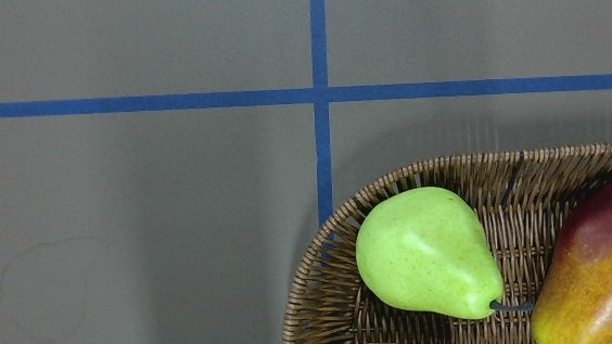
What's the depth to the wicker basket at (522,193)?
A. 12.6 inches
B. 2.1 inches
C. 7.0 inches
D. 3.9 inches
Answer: A.
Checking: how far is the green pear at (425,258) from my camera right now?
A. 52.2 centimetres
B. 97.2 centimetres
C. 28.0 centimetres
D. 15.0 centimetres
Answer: C.
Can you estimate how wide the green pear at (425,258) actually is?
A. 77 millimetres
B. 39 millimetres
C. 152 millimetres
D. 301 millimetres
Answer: A.
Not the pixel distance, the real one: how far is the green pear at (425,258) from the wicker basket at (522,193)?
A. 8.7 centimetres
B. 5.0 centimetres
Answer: A.
